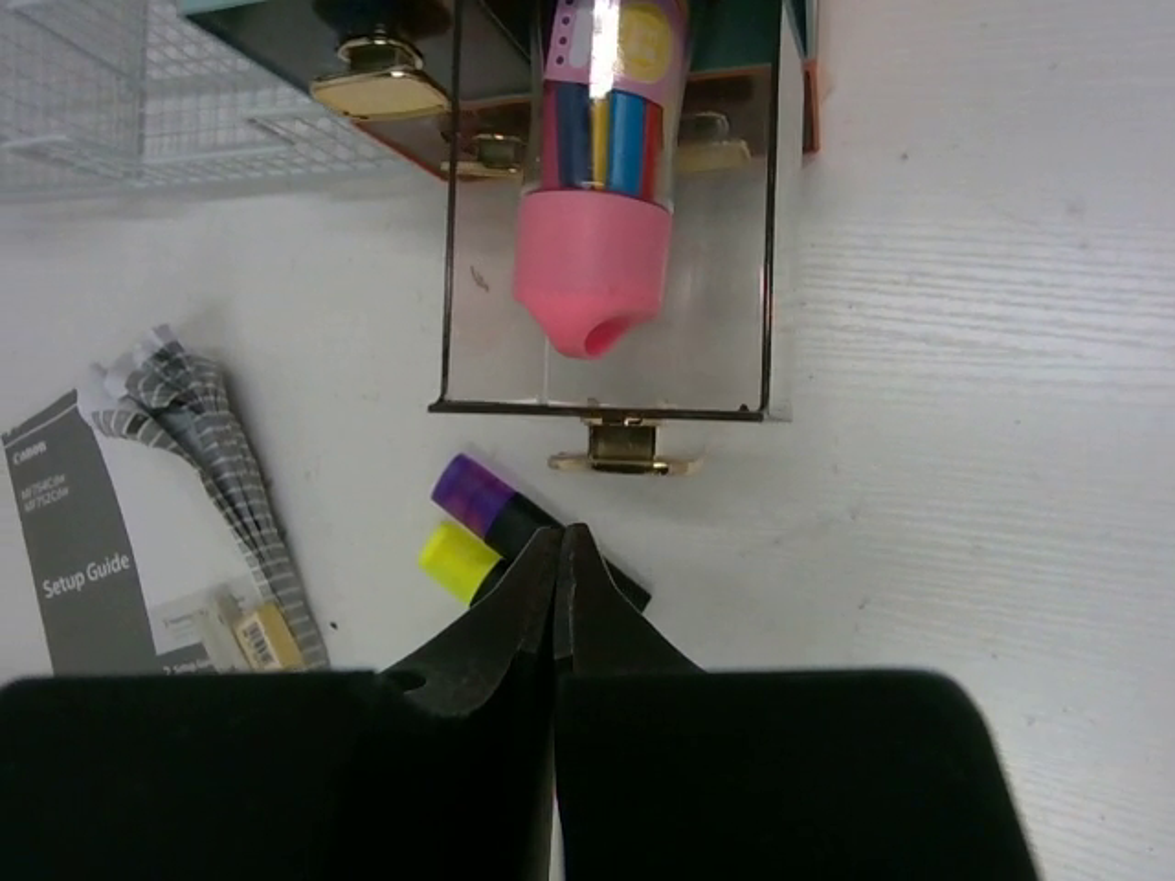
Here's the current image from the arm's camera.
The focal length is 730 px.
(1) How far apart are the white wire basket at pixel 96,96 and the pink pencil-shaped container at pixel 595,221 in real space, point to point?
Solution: It's about 38.3 cm.
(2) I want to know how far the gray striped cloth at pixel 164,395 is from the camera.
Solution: Depth: 33.3 cm.
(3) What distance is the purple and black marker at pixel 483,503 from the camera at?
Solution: Approximately 31.3 cm.
